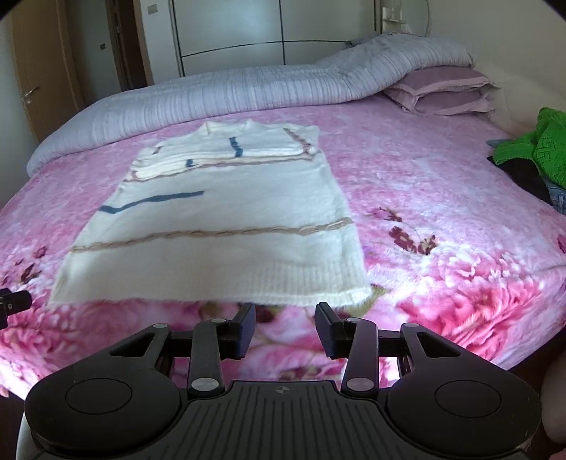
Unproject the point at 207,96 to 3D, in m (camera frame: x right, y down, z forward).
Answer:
(-0.251, -0.512, 0.794)

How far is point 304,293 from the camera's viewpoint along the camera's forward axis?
0.890ft

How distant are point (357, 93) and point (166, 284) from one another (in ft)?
2.912

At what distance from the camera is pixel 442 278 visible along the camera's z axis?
10.69 inches

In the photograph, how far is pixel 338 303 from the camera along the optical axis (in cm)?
26.1

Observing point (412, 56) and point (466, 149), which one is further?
point (412, 56)

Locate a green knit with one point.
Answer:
(538, 149)

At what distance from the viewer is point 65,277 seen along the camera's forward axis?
302 millimetres

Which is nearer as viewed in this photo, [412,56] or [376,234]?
[376,234]

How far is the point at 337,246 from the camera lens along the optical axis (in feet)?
1.031

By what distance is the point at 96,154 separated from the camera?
76.8cm

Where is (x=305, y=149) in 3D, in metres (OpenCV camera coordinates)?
(0.053, -0.197, 0.531)

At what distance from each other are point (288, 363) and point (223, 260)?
0.144 meters

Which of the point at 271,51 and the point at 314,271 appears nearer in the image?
the point at 314,271

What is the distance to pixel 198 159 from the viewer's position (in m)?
0.544

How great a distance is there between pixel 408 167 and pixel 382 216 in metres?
0.207

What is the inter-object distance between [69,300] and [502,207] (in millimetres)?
726

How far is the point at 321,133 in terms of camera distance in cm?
64.8
